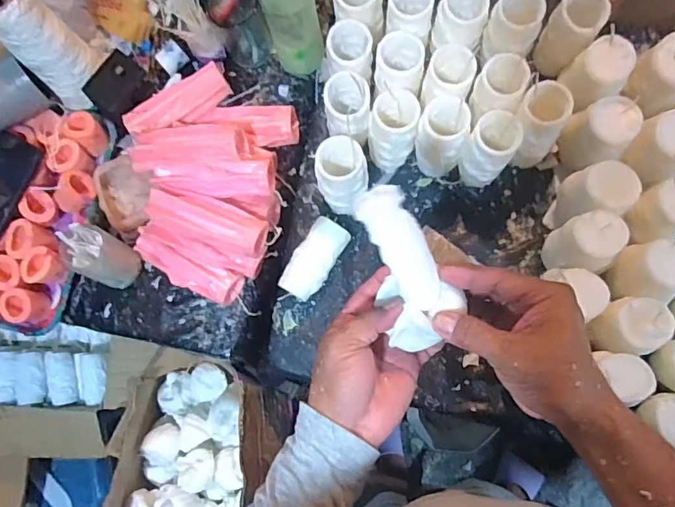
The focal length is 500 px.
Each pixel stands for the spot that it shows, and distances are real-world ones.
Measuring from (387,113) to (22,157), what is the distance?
523mm

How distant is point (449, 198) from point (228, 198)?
0.308 m

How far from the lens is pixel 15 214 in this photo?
72.3cm

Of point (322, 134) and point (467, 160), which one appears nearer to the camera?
point (467, 160)

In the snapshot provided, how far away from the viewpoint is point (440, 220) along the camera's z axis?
71.8 centimetres

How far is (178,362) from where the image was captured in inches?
34.98

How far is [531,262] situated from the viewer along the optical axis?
68.8cm

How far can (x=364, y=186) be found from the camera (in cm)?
66.8

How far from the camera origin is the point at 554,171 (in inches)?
28.16

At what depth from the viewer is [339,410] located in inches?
14.09

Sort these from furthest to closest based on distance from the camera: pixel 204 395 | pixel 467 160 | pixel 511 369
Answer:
pixel 204 395, pixel 467 160, pixel 511 369

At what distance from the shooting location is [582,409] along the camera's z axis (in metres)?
0.331

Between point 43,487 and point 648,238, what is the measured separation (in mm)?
1357

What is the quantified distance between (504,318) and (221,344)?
436 millimetres

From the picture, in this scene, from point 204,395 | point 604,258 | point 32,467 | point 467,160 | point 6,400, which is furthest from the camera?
point 32,467

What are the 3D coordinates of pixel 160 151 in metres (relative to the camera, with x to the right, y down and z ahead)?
(-0.236, -0.132, 0.700)

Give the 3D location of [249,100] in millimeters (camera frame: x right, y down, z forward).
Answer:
(-131, -224, 790)

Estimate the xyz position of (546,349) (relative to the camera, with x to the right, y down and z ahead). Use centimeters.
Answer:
(14.8, 6.8, 34.3)

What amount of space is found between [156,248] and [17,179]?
23.7cm

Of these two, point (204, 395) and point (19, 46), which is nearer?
point (19, 46)

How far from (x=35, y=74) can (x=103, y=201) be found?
0.184 meters

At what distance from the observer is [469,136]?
25.44 inches

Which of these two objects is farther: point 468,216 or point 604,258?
point 468,216
